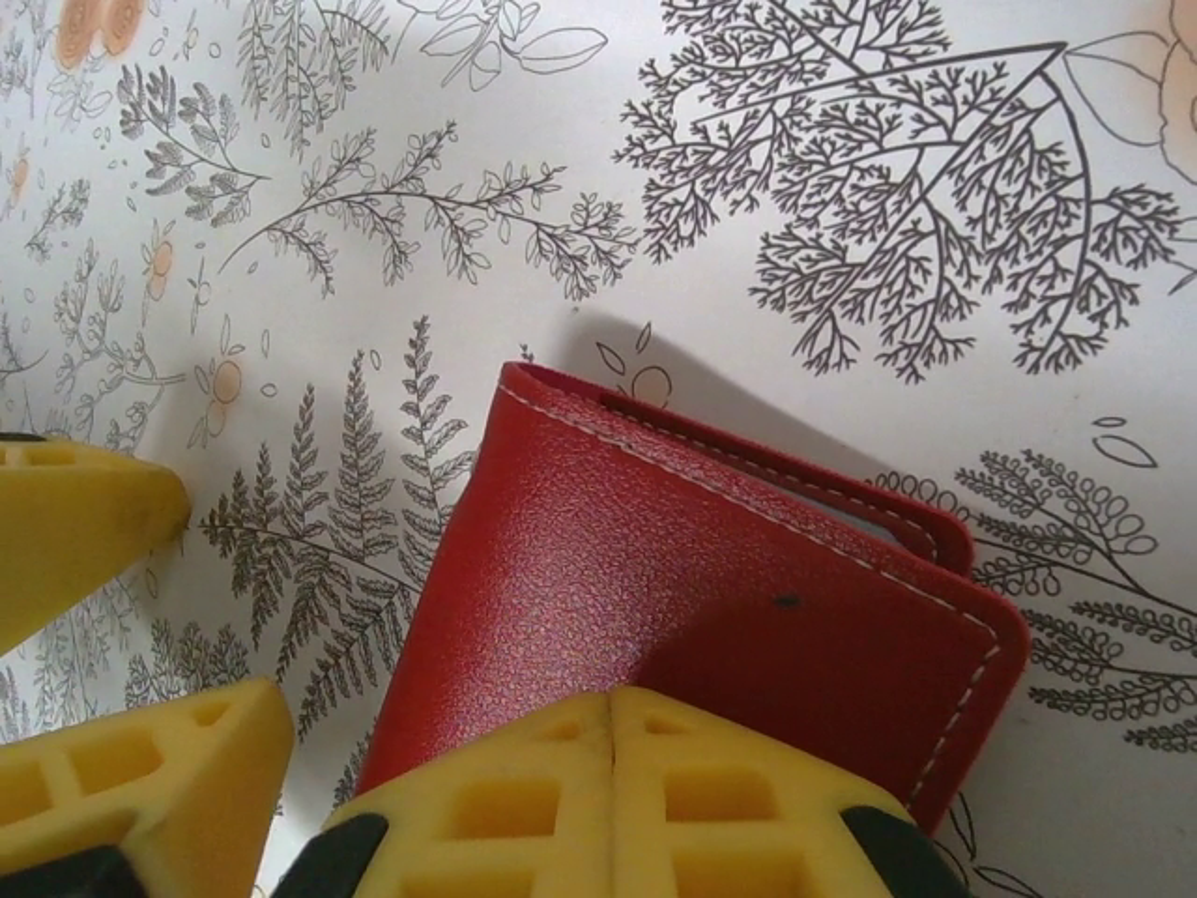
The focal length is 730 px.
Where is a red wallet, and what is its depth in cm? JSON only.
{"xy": [629, 543], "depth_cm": 9.5}
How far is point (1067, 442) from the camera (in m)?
0.083
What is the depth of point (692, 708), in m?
0.084
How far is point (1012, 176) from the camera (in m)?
0.089
